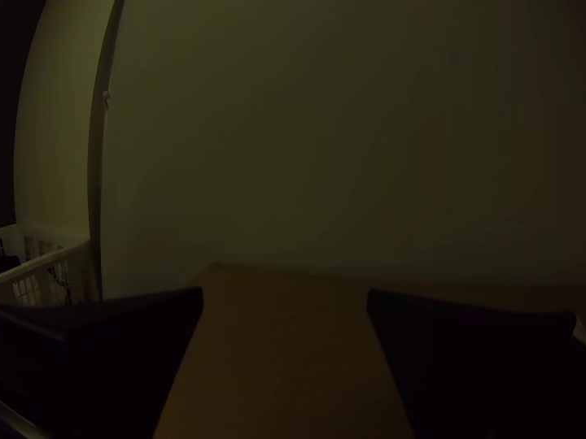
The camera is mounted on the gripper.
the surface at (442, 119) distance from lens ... 49.2 cm
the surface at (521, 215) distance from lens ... 50.9 cm
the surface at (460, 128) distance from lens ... 49.0 cm
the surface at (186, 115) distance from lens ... 54.5 cm
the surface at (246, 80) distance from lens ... 51.7 cm
